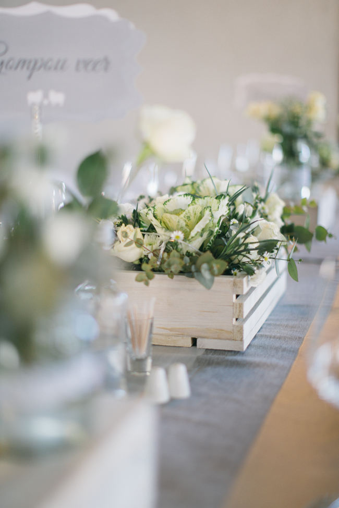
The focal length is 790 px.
A straight line from the clear drinking glass at pixel (x=140, y=337) to the wooden crate at pixel (x=206, y=307) would be 15.6 cm long.
When the white ceramic cylinder at pixel (x=157, y=386) and the wooden crate at pixel (x=206, y=307) are compared by camera distance, the farther is the wooden crate.
In this image, the depth of the white floral arrangement at pixel (x=209, y=233) is roughly 102.4 cm.
Point (x=15, y=295) is at a depth of 57.6 cm.
